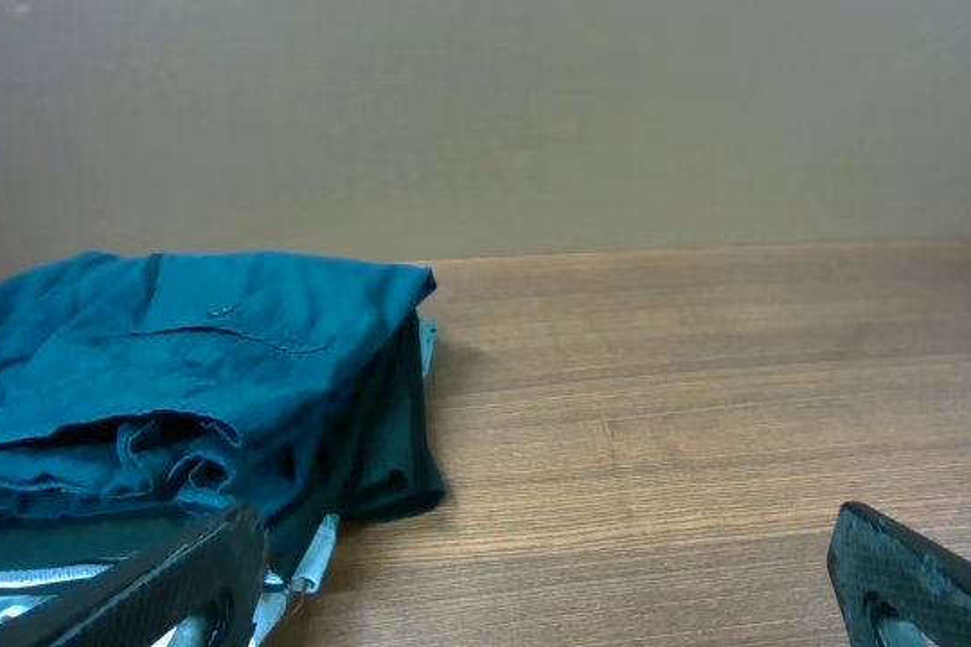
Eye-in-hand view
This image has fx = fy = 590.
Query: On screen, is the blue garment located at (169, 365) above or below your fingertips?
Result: Above.
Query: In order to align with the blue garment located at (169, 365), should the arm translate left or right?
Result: Left.
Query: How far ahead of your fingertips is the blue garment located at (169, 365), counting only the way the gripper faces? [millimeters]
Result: 177 millimeters.
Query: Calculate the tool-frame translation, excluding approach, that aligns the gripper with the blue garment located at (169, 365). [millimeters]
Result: 190 millimeters left / 72 millimeters down.
